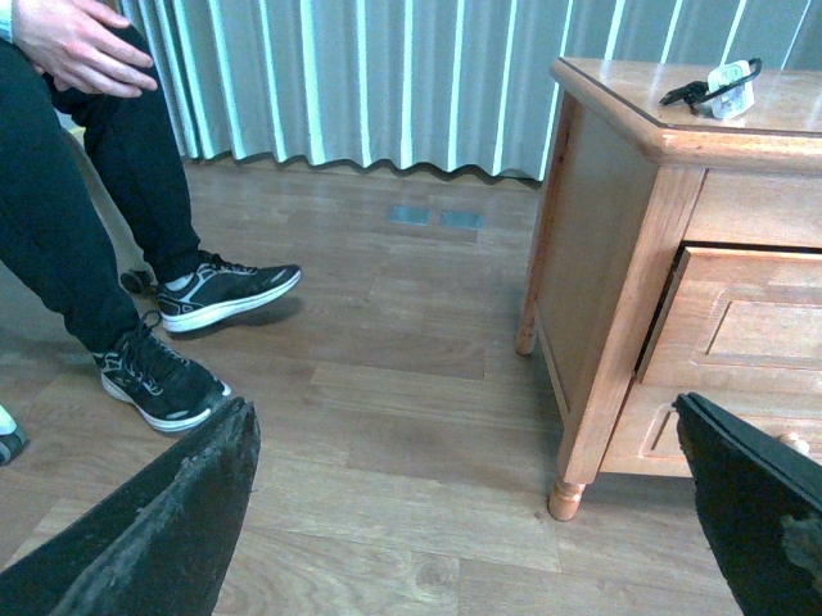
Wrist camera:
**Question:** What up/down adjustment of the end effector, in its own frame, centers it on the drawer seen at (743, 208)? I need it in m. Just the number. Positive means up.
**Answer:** -0.064

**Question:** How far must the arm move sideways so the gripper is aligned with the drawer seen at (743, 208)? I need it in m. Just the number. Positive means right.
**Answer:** +0.260

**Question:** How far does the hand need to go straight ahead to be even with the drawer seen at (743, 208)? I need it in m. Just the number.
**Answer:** 0.320

